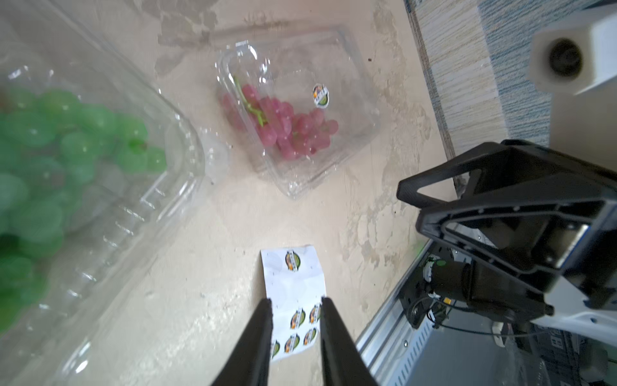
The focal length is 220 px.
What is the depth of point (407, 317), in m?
0.360
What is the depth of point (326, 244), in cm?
28.4
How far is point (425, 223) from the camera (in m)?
0.139
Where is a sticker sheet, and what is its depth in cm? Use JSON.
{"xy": [293, 274], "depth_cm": 24.4}
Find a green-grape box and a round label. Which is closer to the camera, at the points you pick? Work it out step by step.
Green-grape box: at (84, 134), depth ≈ 12.9 cm
Round label: at (320, 95), depth ≈ 21.4 cm
Depths: 12.9 < 21.4
Closer to the camera: green-grape box
